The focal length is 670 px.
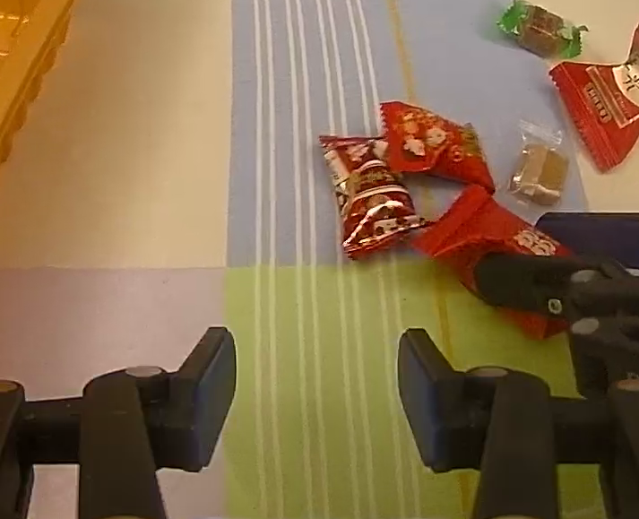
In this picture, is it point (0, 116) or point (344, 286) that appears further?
point (344, 286)

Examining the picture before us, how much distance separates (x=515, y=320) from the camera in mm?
235

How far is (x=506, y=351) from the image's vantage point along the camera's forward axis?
23.2 cm

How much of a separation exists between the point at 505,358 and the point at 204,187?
0.127 metres

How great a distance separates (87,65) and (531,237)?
7.55 inches

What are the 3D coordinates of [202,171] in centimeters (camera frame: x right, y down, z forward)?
(-4.5, -3.3, 25.0)

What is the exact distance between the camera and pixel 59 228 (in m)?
0.232

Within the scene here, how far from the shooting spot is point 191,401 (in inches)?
4.08

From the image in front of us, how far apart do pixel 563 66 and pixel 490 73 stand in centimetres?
3.4

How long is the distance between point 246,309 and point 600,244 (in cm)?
12.2

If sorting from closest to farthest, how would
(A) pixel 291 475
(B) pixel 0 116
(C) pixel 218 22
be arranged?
(B) pixel 0 116, (A) pixel 291 475, (C) pixel 218 22

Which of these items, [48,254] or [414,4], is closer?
[48,254]

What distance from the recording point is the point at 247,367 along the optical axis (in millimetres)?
220

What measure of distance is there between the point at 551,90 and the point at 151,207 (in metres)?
0.185

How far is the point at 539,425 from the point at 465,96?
0.717 feet

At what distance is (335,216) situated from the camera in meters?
0.248

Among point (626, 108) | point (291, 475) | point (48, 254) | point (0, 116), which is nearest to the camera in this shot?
point (0, 116)

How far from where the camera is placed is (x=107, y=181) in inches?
9.57

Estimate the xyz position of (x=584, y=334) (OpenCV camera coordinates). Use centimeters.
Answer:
(6.3, 1.9, 15.1)

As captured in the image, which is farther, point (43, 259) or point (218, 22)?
point (218, 22)

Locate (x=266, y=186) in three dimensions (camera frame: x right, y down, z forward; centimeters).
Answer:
(-2.0, -2.7, 25.0)

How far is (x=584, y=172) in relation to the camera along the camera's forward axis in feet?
0.888

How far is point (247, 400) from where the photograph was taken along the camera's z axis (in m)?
0.215
